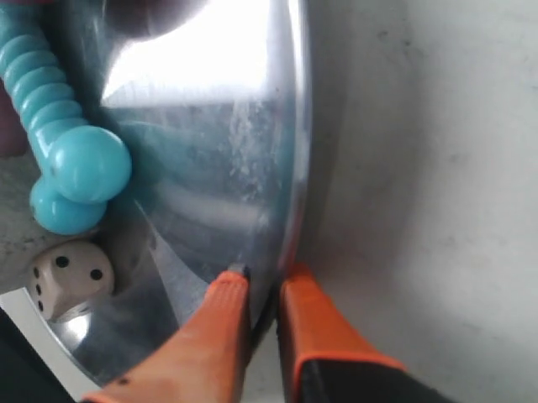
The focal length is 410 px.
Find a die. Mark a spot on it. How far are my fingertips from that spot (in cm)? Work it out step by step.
Where the fingertips would meet: at (266, 293), depth ≈ 12.0 cm
Die: at (71, 276), depth ≈ 18.1 cm
Ahead = object depth − fingertip depth = 18.1 − 12.0 = 6.1 cm
Right of the fingertips ≈ -8.4 cm
Down from the fingertips ≈ 0.8 cm
Distance = √(ahead² + right² + down²) = √(6.1² + (-8.4)² + 0.8²) = 10.4 cm
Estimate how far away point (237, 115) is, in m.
0.129
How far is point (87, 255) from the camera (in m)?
0.188
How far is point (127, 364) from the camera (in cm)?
18.0
